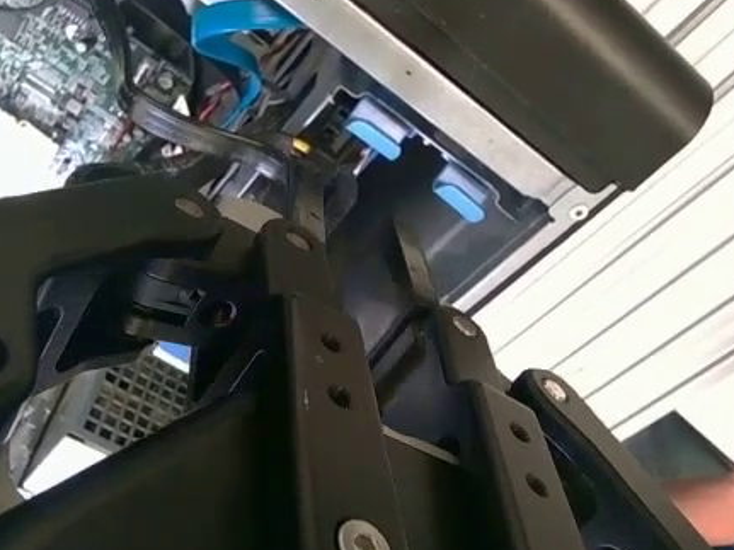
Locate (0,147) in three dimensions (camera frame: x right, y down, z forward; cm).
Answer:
(-18.9, -6.6, 33.3)

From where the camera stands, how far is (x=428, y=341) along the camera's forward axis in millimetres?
126

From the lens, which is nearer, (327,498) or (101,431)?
(327,498)

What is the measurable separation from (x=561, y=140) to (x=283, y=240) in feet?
0.280

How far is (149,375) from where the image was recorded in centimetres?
29.5

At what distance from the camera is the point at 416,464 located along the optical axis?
94mm

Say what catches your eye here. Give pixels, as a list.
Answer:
- flat blue cable (240, 26)

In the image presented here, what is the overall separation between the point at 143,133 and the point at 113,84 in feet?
0.093

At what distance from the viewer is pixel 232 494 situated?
0.074 meters

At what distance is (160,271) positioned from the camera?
4.11 inches

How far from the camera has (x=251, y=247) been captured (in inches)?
4.70

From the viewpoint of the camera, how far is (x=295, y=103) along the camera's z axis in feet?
0.669

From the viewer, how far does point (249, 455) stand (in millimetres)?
79

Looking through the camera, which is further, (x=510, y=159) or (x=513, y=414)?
(x=510, y=159)

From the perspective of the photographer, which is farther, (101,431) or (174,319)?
(101,431)

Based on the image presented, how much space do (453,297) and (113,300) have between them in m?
0.126

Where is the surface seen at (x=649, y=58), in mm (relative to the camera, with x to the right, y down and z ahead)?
(67, -52, 163)

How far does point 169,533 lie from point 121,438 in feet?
0.723
